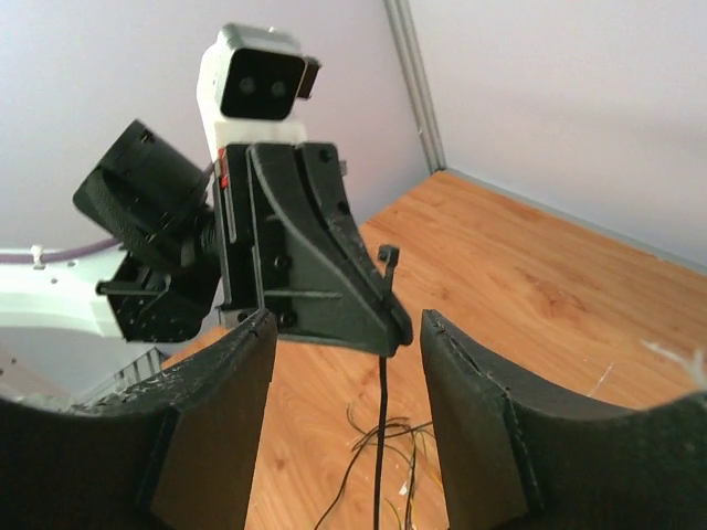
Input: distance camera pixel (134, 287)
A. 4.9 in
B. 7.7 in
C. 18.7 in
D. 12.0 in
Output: D
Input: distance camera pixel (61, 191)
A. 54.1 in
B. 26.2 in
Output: B
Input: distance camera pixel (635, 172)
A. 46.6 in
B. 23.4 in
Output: B
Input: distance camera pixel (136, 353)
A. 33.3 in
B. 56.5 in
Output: A
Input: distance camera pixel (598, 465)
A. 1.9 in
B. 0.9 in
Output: A
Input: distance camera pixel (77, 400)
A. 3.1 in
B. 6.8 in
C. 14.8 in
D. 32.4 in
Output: D
